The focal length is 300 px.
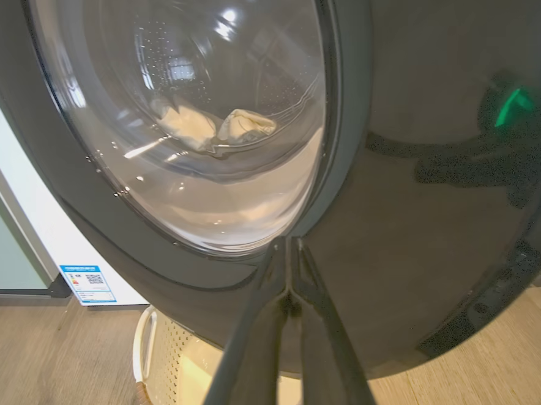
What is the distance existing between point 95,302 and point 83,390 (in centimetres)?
16.3

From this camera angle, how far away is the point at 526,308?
0.627 m

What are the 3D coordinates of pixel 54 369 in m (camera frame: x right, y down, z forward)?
(-0.397, 0.307, 0.536)

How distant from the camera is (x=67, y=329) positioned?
60.1 cm

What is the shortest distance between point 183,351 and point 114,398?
5.12 inches

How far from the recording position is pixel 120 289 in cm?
58.7

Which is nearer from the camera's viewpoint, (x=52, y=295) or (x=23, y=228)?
(x=23, y=228)

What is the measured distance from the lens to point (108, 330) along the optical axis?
0.598 meters

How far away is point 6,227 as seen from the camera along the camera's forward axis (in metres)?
0.490

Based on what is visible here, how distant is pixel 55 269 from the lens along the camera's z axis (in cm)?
55.4

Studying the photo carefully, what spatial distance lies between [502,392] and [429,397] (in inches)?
5.63

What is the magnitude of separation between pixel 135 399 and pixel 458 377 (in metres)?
0.582

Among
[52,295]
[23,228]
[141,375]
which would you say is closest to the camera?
[141,375]

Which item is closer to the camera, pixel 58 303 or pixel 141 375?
pixel 141 375

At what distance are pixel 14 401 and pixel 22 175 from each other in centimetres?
39.2

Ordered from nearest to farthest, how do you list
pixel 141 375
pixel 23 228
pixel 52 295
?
pixel 141 375 < pixel 23 228 < pixel 52 295

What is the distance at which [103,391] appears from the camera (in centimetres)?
50.2

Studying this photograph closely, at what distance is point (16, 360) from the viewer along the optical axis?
549 mm

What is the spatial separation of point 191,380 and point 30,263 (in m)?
0.355

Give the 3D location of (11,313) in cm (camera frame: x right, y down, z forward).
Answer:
(-55.5, 23.8, 63.6)

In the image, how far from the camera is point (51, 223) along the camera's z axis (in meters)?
0.485

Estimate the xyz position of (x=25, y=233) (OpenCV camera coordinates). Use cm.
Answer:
(-40.3, 5.1, 50.0)

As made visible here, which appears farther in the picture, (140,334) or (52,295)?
(52,295)
